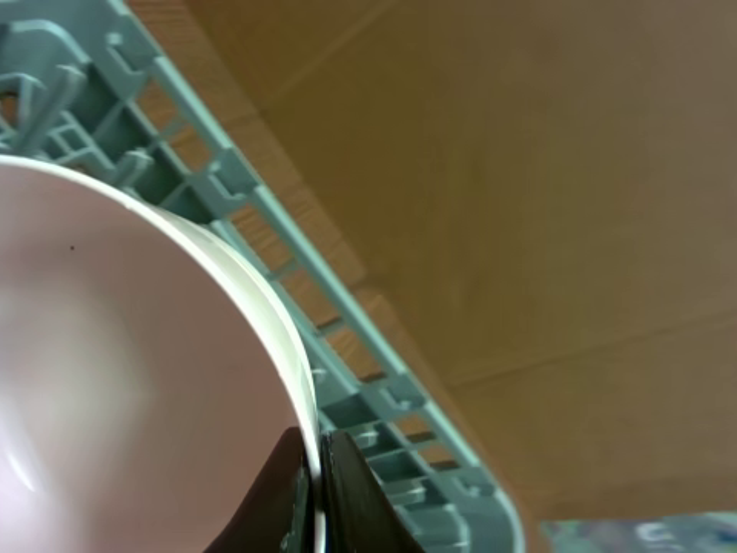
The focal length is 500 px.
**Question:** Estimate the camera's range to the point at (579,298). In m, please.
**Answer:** Approximately 0.476 m.

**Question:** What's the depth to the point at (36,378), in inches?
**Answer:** That's 4.9 in.

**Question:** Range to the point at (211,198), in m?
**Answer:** It's roughly 0.313 m from the lens.

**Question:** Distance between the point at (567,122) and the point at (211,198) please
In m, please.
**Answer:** Just about 0.289 m.

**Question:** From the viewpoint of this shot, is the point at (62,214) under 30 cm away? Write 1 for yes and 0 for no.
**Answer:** 1

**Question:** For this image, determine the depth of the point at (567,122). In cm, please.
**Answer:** Maybe 41.6 cm.

